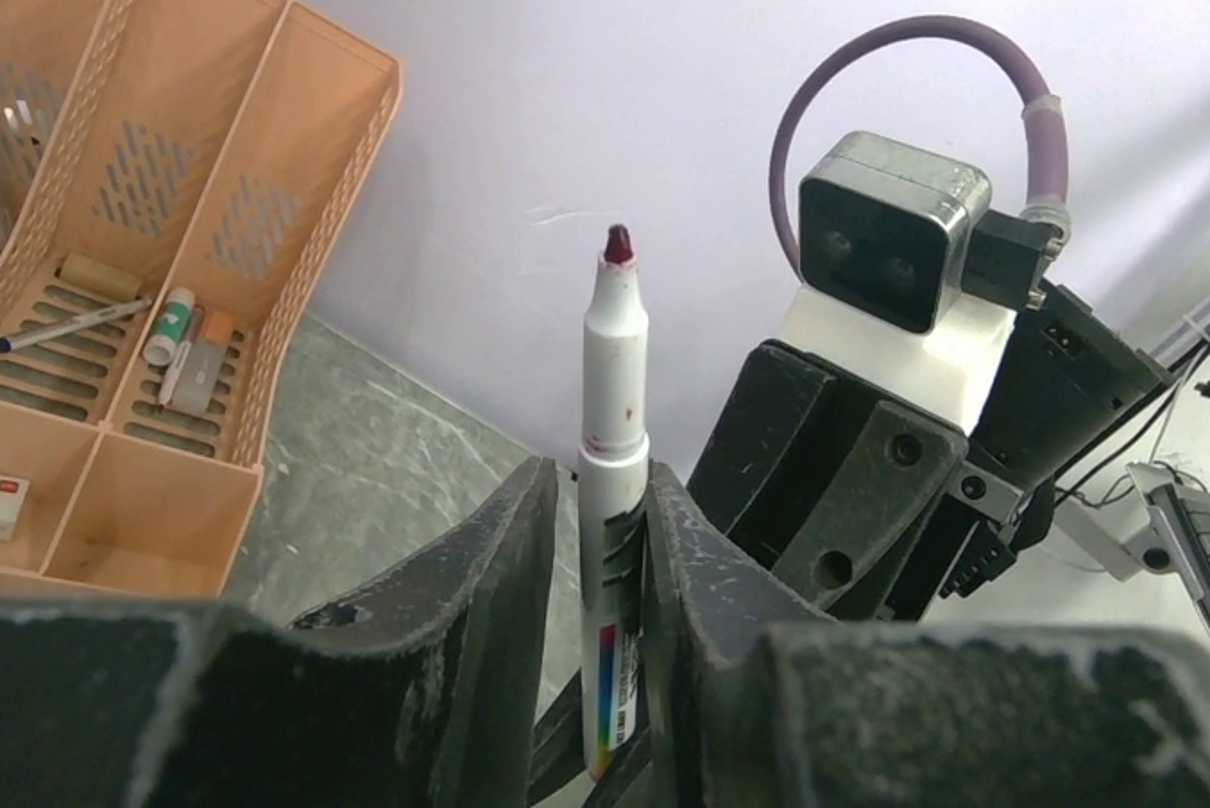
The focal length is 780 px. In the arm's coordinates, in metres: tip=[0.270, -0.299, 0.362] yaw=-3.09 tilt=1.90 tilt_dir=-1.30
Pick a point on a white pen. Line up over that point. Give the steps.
White pen: pixel (613, 448)
Spot straight below the gripper: below the image
Error right in the image ≈ -0.008 m
Error up in the image ≈ -0.021 m (measured in the arm's xy plane; from this camera angle, the point appears above the landing spot)
Image right, in the arm's axes = (cos(yaw), sin(yaw)) = (cos(-3.09), sin(-3.09)) = (-0.999, -0.052)
Image up, in the arm's axes = (-sin(yaw), cos(yaw)) = (0.052, -0.999)
Move = error right * image right + error up * image up = -0.008 * (-0.999, -0.052) + (-0.021) * (0.052, -0.999) = (0.007, 0.021) m
New position = tip + move = (0.270, -0.299) + (0.007, 0.021) = (0.277, -0.278) m
Length of the move = sqrt(0.007^2 + 0.021^2) = 0.022 m
Lined up before the move (within 0.02 m)? 0.022 >= 0.02, so no
